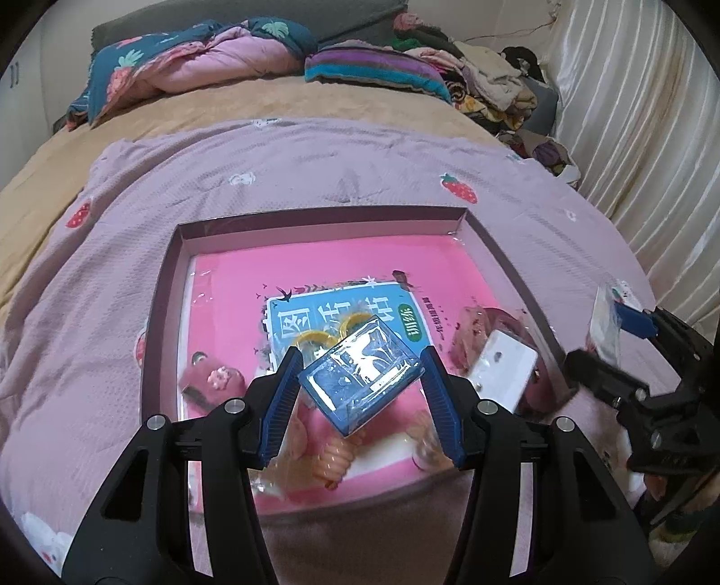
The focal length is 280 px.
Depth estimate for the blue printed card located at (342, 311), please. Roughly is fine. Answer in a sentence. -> It's about 22 cm away.
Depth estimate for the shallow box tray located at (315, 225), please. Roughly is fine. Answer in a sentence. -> It's about 26 cm away.
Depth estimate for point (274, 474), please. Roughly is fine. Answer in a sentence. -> It's about 11 cm away.
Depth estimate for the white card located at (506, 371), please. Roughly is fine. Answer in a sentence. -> It's about 16 cm away.
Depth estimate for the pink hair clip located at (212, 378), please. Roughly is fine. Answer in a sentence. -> It's about 14 cm away.
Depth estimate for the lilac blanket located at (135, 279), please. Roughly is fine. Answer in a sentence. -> It's about 19 cm away.
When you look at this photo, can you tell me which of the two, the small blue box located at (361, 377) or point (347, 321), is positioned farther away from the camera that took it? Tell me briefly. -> point (347, 321)
